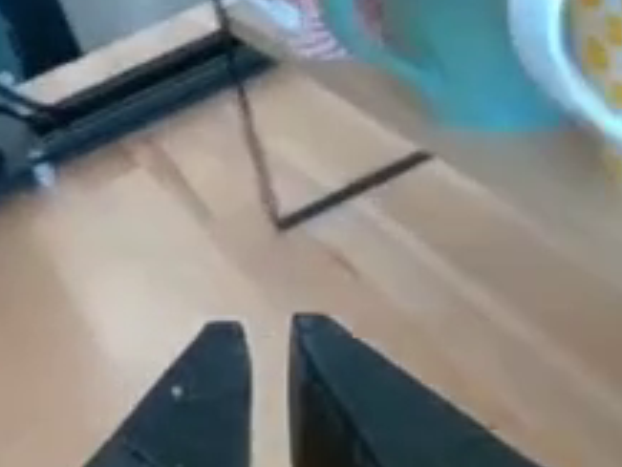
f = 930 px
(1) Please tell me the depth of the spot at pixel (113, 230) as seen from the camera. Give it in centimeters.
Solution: 62.7 cm
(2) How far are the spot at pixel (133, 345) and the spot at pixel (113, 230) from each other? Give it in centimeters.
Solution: 12.5 cm
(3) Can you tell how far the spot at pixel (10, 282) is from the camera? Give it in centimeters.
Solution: 60.3 cm
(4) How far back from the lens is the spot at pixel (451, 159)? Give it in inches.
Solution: 14.0 in
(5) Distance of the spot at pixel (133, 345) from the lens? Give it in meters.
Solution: 0.527 m
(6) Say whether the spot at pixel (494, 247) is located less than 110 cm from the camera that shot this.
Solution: Yes
